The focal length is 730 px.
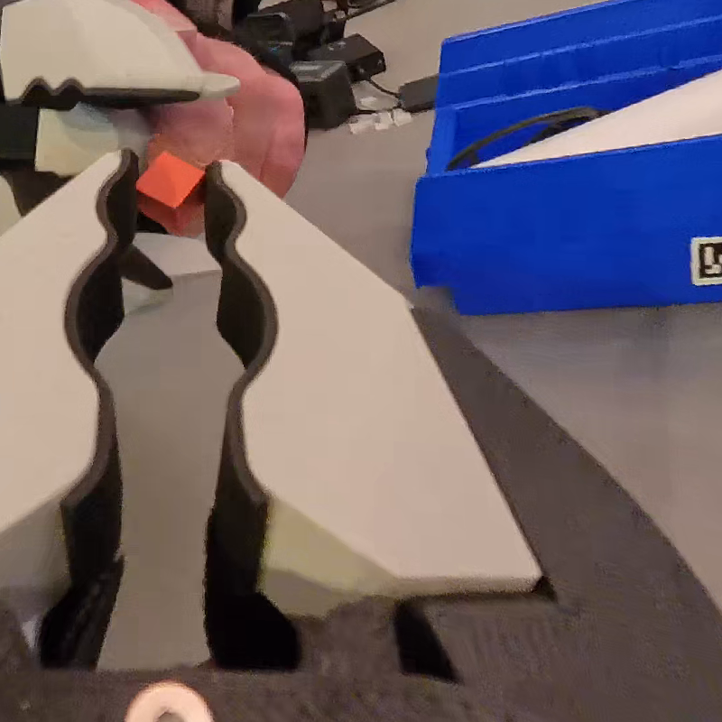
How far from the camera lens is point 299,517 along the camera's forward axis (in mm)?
73

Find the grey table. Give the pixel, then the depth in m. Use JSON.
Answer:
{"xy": [706, 493], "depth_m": 0.351}

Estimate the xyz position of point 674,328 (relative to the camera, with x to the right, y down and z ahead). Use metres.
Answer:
(0.147, -0.023, 0.423)

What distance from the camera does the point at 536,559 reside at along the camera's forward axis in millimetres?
76

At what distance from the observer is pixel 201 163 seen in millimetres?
211

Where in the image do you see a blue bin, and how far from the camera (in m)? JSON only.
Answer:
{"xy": [706, 192], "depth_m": 0.375}

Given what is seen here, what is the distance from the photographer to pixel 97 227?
10.0cm

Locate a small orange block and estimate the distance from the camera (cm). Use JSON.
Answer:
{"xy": [167, 192], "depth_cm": 13.2}

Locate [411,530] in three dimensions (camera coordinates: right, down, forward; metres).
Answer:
(0.003, 0.015, 0.075)

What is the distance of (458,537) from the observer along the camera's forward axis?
2.96 inches

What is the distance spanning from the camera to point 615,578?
76 mm

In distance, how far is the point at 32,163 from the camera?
202mm

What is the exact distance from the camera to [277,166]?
244 millimetres
